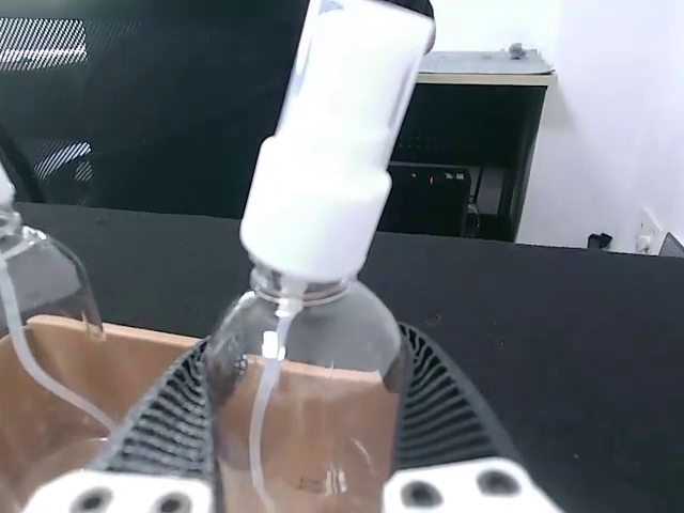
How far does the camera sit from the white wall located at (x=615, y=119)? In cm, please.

Its depth is about 125.5 cm.

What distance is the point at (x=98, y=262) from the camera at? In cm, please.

Estimated at 28.4 cm.

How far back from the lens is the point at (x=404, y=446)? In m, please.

Maybe 0.090 m.

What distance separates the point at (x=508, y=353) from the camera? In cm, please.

Approximately 21.5 cm.

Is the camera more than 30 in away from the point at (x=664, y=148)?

Yes.

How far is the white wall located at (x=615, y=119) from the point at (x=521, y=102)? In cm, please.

Best guess: 23.5 cm.

